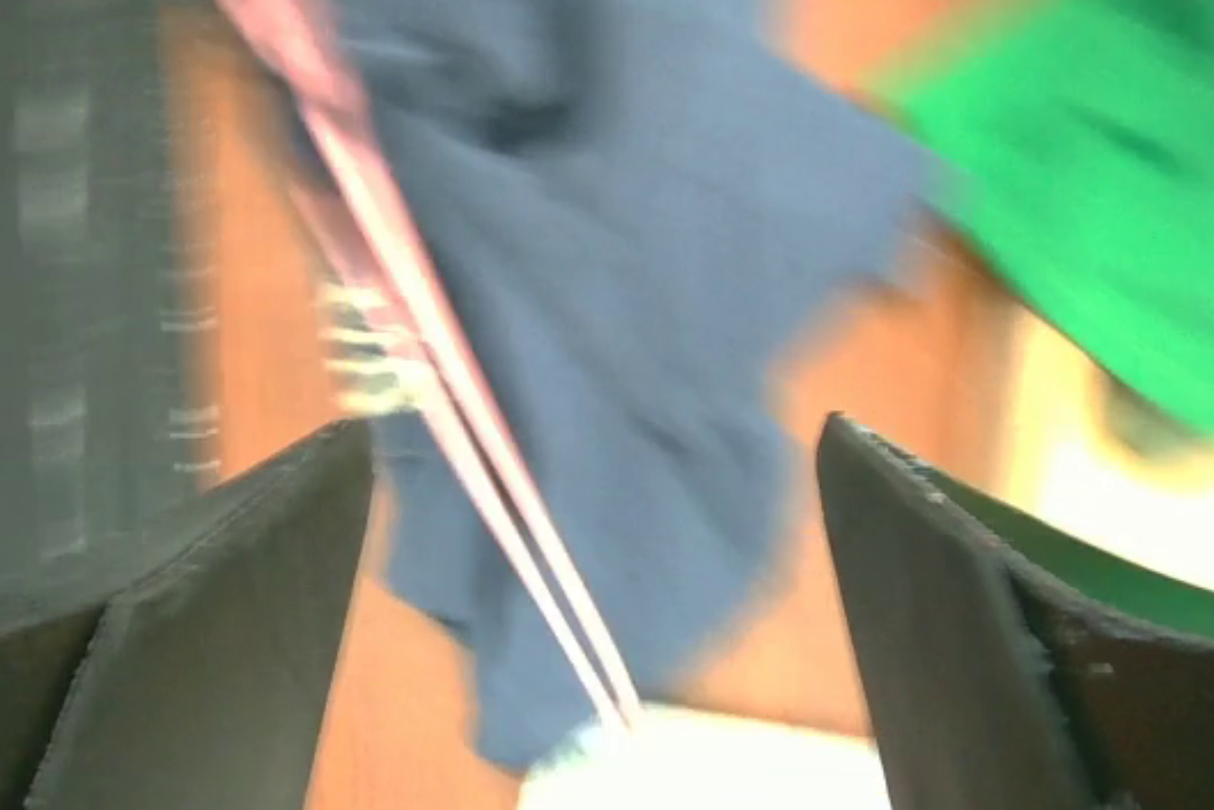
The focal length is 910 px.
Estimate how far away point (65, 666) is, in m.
0.065
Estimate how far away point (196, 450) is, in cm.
40.2
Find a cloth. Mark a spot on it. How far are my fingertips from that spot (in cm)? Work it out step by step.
Where the fingertips would meet: at (592, 437), depth ≈ 14.9 cm
Cloth: at (641, 198), depth ≈ 40.7 cm
Ahead = object depth − fingertip depth = 40.7 − 14.9 = 25.8 cm
Right of the fingertips ≈ 1.9 cm
Down from the fingertips ≈ -7.6 cm
Straight-line distance = √(ahead² + right² + down²) = √(25.8² + 1.9² + (-7.6)²) = 27.0 cm
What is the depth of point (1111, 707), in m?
0.065
